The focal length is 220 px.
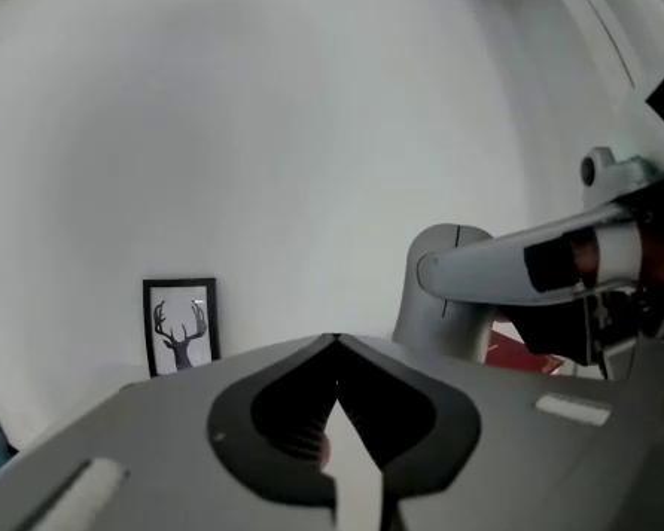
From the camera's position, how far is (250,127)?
379 millimetres

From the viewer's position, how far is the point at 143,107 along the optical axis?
0.331 meters

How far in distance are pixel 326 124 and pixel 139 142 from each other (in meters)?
0.411

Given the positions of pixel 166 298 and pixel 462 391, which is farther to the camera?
pixel 166 298

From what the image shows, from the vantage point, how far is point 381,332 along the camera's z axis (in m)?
0.473

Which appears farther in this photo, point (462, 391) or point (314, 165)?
point (314, 165)

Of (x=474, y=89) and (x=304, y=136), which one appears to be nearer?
(x=304, y=136)

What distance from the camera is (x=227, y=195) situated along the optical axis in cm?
39.1

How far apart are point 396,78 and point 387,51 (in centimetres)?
8.9

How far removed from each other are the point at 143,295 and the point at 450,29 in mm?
1095

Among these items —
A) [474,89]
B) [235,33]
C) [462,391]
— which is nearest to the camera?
[462,391]

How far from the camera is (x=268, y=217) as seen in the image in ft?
1.343

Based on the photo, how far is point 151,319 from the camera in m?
0.371

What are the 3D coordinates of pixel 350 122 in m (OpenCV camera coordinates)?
(0.040, -0.299, 0.410)

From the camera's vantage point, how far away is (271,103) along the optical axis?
1.239 feet

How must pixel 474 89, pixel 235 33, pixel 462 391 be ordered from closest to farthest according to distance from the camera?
pixel 462 391 → pixel 235 33 → pixel 474 89

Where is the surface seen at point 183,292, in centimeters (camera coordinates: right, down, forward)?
(-27.8, 5.9, 38.7)

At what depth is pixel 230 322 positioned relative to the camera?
41.9 centimetres

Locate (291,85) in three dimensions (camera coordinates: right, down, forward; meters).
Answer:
(-0.090, -0.379, 0.378)

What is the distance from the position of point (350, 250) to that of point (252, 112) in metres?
0.350

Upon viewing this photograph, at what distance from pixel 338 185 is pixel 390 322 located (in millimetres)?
306

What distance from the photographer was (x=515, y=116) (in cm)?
49.0

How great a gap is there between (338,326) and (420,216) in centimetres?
29.0
